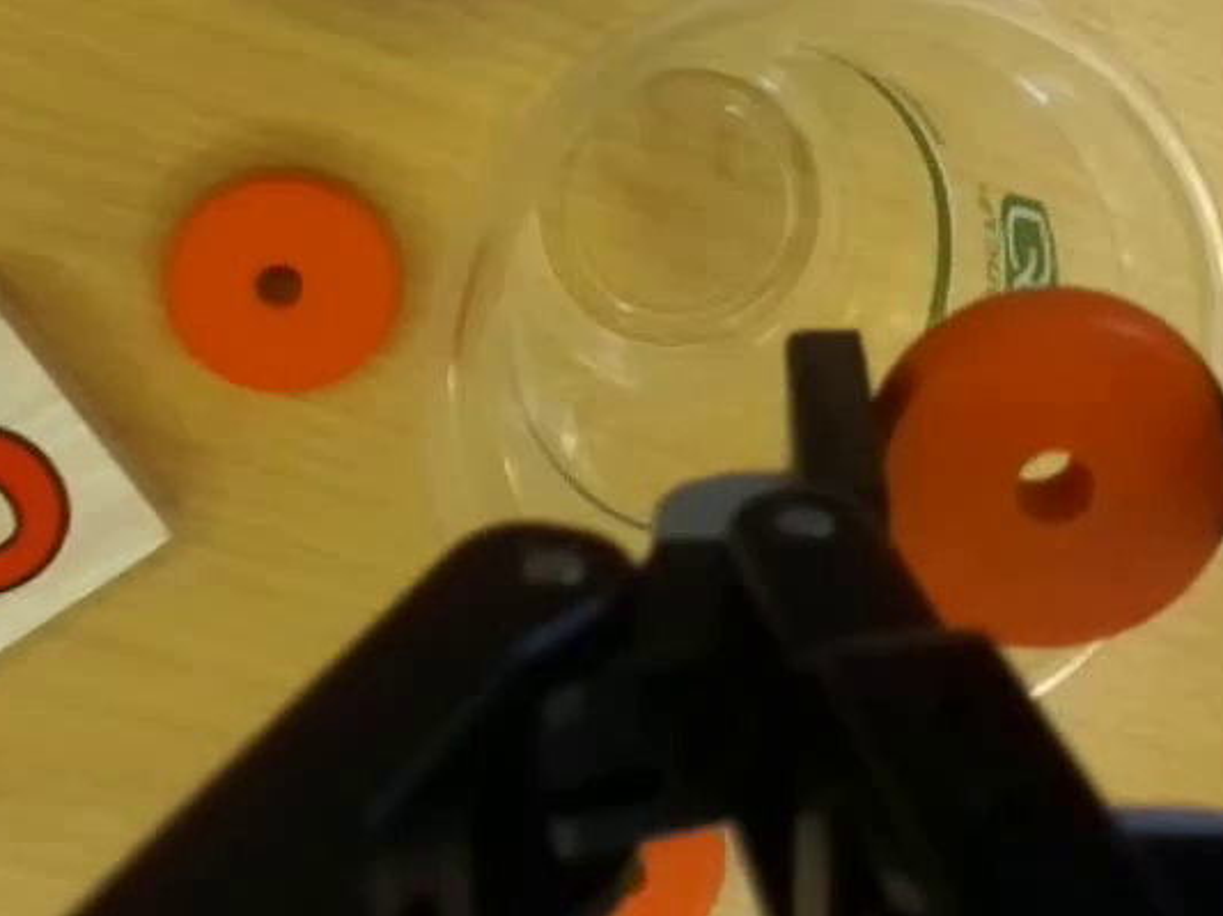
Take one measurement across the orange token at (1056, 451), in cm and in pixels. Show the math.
Real size ~ 3.6 cm
Endpoints: (1036, 289), (1080, 644)
Apparent size = sqrt((1080 - 1036)**2 + (644 - 289)**2) = 358 px
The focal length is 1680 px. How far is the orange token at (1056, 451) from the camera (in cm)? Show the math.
Depth = focal length * real size / apparent size = 1680 * 3.6 / 358 = 16.9 cm
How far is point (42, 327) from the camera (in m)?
0.275
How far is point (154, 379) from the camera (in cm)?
28.0
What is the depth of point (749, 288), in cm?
29.8
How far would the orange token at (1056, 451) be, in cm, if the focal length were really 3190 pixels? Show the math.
Depth = focal length * real size / apparent size = 3190 * 3.6 / 358 = 32.1 cm
